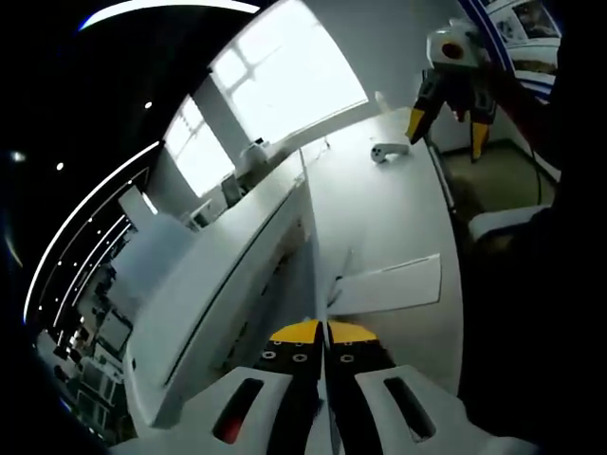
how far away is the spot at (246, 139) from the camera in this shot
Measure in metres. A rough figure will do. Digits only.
2.72

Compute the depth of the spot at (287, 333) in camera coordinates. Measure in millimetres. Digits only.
92

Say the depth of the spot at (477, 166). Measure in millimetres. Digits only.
1521

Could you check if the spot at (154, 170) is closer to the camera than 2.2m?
No.

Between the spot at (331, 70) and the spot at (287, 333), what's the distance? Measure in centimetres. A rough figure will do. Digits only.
253

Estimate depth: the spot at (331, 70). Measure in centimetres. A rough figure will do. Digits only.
178

